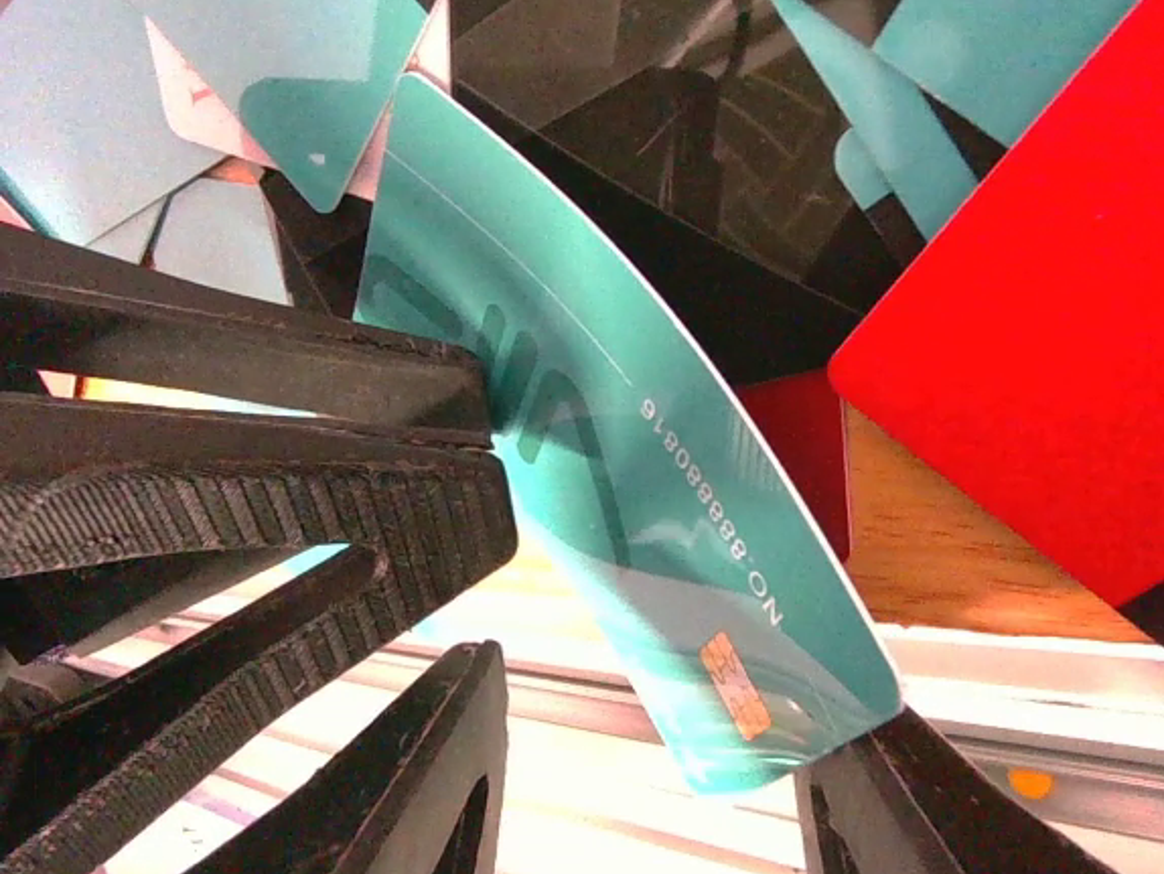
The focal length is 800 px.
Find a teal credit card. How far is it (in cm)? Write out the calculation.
Pixel: (651, 489)
Endpoints: (390, 138), (827, 750)
Size in the image = √((827 - 390)² + (750 - 138)²) = 752 px
Real size ≈ 8.5 cm
Depth = focal length · real size / size in the image = 800 · 8.5 / 752 = 9.0 cm
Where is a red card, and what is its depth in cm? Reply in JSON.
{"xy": [1083, 353], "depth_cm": 6.8}
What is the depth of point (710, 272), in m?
0.08
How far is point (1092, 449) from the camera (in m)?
0.07
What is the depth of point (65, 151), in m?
0.13
